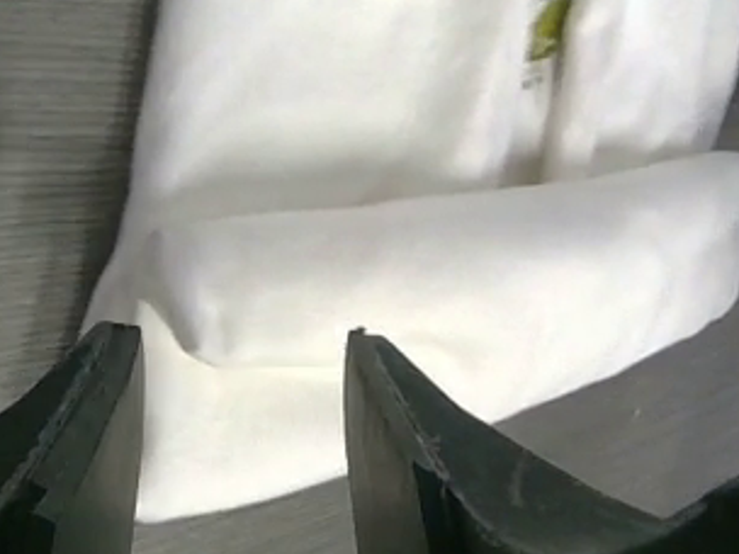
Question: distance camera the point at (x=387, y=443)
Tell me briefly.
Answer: Around 10.1 centimetres.

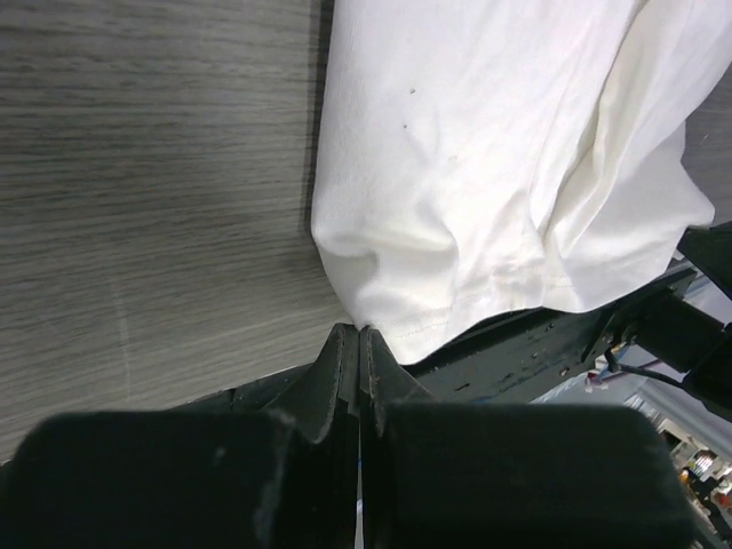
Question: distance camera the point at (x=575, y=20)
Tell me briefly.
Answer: Around 16.5 centimetres.

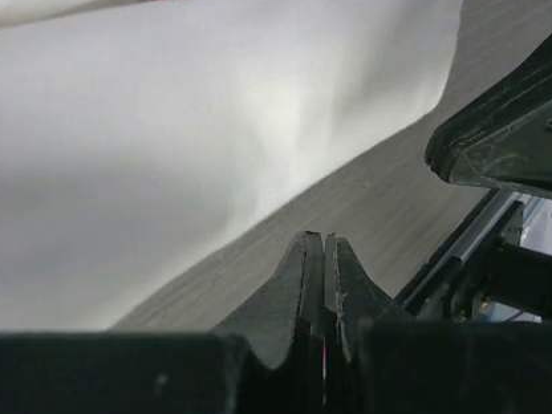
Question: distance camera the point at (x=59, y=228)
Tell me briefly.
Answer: Around 13.1 centimetres.

